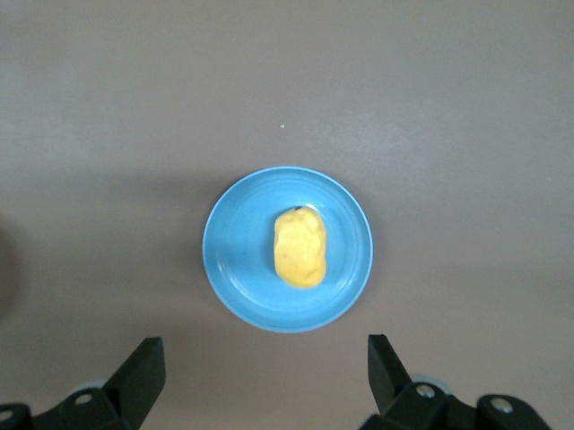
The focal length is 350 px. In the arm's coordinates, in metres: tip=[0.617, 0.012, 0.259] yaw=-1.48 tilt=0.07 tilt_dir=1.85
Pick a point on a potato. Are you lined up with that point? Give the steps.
Potato: at (300, 246)
Where the gripper would land: (290, 247)
Offset right in the picture ≈ 0.010 m
Offset up in the picture ≈ 0.001 m
Picture right, in the arm's axes = (cos(yaw), sin(yaw)) = (cos(-1.48), sin(-1.48)) = (0.091, -0.996)
Picture up, in the arm's axes = (-sin(yaw), cos(yaw)) = (0.996, 0.091)
Move = offset right * picture right + offset up * picture up = 0.010 * (0.091, -0.996) + 0.001 * (0.996, 0.091) = (0.002, -0.010) m
Goal = tip + move = (0.617, 0.012) + (0.002, -0.010) = (0.619, 0.002) m
Length of the move = sqrt(0.002^2 + (-0.010)^2) = 0.010 m
Lined up (within 0.02 m)? 0.010 < 0.02, so yes
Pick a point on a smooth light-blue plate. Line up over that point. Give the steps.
Smooth light-blue plate: at (239, 228)
Where the gripper would land: (290, 247)
Offset right in the picture ≈ -0.062 m
Offset up in the picture ≈ 0.014 m
Picture right, in the arm's axes = (cos(yaw), sin(yaw)) = (cos(-1.48), sin(-1.48)) = (0.091, -0.996)
Picture up, in the arm's axes = (-sin(yaw), cos(yaw)) = (0.996, 0.091)
Move = offset right * picture right + offset up * picture up = -0.062 * (0.091, -0.996) + 0.014 * (0.996, 0.091) = (0.008, 0.063) m
Goal = tip + move = (0.617, 0.012) + (0.008, 0.063) = (0.625, 0.075) m
Length of the move = sqrt(0.008^2 + 0.063^2) = 0.064 m
Lined up to begin with (within 0.02 m)? 0.064 >= 0.02, so no
